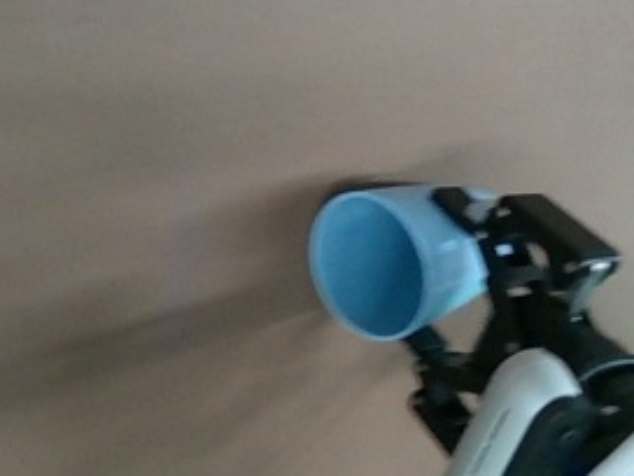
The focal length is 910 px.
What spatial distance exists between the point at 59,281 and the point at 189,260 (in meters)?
0.067

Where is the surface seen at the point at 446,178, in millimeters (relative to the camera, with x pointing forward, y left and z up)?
(547, -79, 36)

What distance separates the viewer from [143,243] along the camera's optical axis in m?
0.430

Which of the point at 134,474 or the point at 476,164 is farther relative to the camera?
the point at 476,164

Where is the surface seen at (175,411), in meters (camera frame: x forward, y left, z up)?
(0.486, 0.075, -0.093)

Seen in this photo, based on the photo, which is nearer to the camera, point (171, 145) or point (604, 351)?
point (604, 351)

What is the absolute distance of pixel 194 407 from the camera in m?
0.492

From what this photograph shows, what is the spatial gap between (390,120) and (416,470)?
11.19 inches

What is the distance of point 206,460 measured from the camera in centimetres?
51.6

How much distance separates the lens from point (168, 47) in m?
0.397

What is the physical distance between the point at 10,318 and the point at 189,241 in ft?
0.300

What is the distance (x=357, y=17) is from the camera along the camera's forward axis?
455mm

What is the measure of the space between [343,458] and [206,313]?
0.593ft

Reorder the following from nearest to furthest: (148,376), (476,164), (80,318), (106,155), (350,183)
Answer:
(106,155) → (80,318) → (148,376) → (350,183) → (476,164)

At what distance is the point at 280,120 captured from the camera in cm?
45.0

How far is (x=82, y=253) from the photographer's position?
0.411 metres

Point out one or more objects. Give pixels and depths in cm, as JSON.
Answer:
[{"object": "cup", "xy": [390, 262], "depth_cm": 48.9}]

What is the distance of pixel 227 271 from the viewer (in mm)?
469
